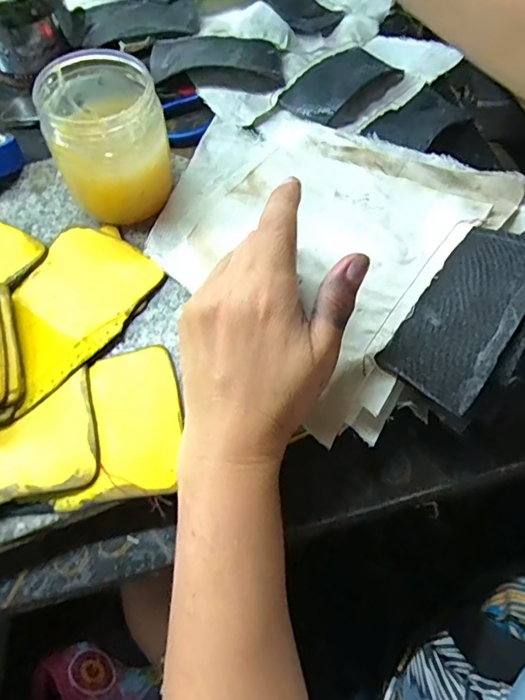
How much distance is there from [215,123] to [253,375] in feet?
0.801

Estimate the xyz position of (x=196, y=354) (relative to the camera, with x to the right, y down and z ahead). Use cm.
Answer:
(-3.4, 0.2, 24.9)

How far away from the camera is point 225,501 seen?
9.17 inches

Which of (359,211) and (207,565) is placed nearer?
(207,565)

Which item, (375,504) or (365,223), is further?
(365,223)

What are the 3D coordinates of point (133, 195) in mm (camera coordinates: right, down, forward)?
(-86, -102, 321)

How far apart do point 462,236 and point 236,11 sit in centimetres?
32.6

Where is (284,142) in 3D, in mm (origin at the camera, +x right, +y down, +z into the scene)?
(17, -161, 375)

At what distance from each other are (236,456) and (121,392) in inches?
3.74

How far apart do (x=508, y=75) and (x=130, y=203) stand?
0.251 metres

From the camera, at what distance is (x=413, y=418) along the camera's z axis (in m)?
0.293

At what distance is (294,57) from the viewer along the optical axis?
456mm

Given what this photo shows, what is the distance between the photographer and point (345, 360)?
0.932ft

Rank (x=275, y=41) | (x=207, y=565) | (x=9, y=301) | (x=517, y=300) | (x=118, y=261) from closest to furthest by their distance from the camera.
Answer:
1. (x=207, y=565)
2. (x=517, y=300)
3. (x=9, y=301)
4. (x=118, y=261)
5. (x=275, y=41)

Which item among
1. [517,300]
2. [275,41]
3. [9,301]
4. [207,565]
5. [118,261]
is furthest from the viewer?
[275,41]

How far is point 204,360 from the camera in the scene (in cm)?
24.6

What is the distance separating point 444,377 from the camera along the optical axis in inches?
10.31

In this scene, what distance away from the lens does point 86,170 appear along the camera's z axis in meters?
0.301

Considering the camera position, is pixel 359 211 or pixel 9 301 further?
pixel 359 211

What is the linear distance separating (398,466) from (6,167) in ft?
1.140

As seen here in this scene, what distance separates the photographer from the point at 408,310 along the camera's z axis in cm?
28.4

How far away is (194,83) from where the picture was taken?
1.410 feet

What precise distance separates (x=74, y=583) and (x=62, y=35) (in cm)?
45.9
